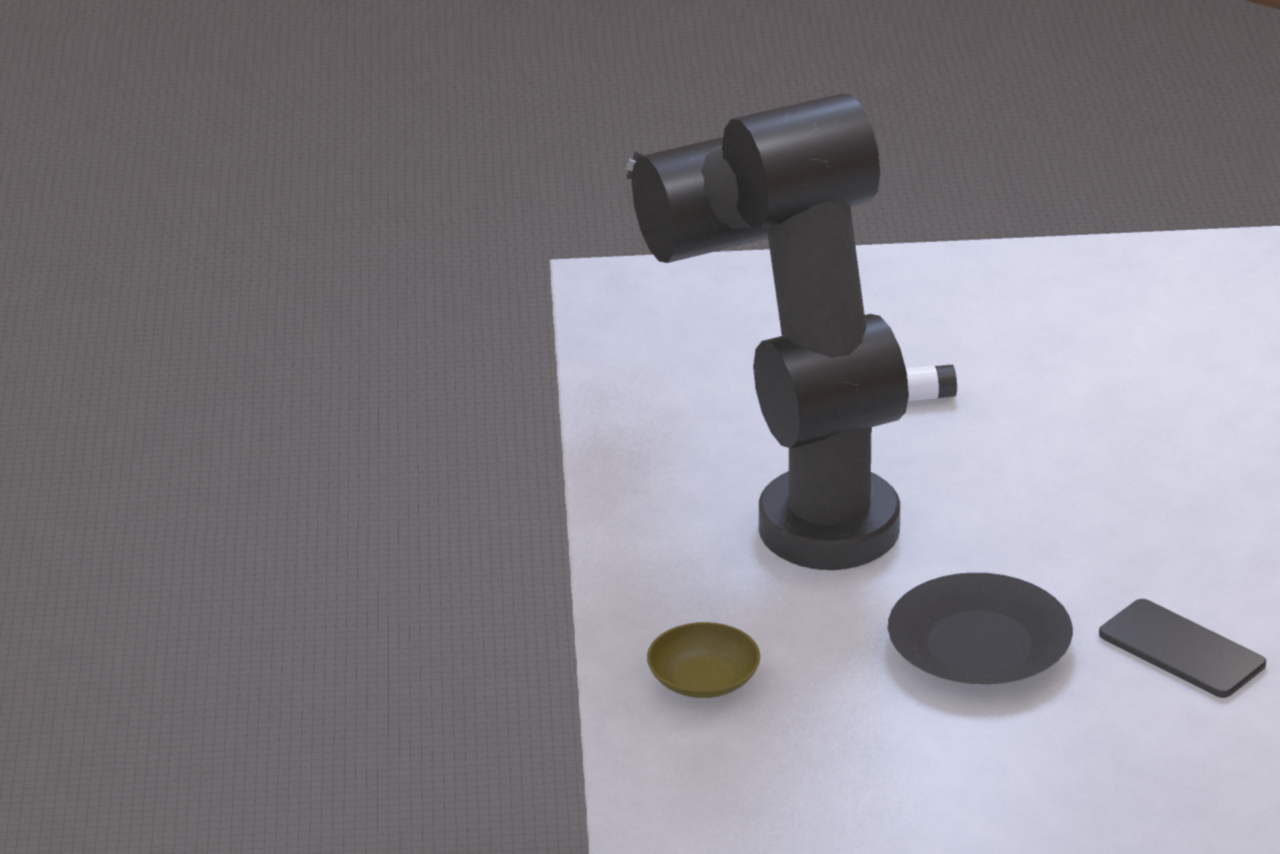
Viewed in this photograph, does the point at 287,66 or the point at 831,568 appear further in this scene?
the point at 287,66

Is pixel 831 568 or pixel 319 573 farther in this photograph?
pixel 319 573

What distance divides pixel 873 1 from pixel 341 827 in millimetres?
2084

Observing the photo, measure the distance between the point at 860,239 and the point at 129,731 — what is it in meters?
1.409

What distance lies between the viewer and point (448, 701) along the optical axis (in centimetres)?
457.0

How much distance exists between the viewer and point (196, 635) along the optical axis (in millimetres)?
4687

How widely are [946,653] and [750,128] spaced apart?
51.5 centimetres

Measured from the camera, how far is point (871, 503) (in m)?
3.693

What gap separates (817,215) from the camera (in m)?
3.532

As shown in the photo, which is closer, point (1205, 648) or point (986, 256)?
point (1205, 648)

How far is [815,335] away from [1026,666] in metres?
0.361

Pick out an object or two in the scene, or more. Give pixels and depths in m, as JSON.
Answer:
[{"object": "phone", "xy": [1182, 648], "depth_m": 3.539}, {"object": "bowl", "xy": [703, 659], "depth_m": 3.547}]

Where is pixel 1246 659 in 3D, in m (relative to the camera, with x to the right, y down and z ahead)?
(0.554, 0.212, 3.524)

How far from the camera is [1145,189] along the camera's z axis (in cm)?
551.1

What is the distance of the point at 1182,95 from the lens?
5.733 m

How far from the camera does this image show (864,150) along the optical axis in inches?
138.64

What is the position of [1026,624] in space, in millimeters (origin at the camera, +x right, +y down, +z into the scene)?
(359, 183, 3579)

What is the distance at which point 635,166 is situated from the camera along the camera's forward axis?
364.9cm
